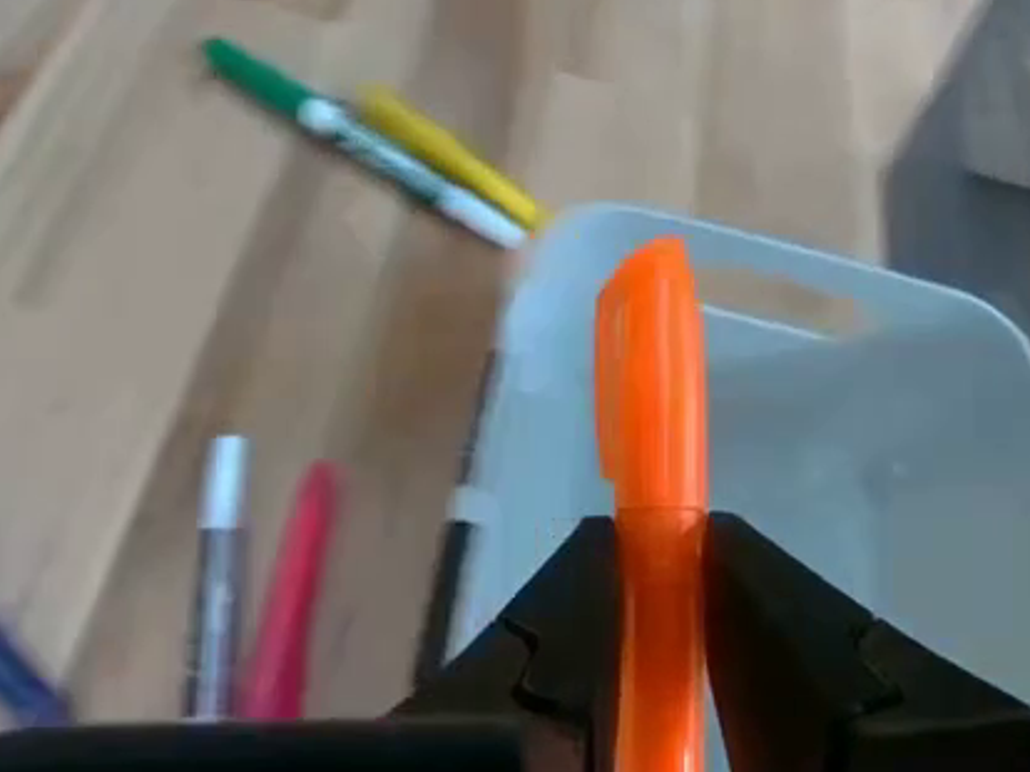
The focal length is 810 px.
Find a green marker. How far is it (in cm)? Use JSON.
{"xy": [257, 75], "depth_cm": 28.6}
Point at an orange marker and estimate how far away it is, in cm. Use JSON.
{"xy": [650, 312], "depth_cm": 10.4}
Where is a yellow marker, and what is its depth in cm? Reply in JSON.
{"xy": [389, 113], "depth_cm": 29.0}
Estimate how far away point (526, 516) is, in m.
0.243
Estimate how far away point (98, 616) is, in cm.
20.9
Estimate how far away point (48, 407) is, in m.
0.229
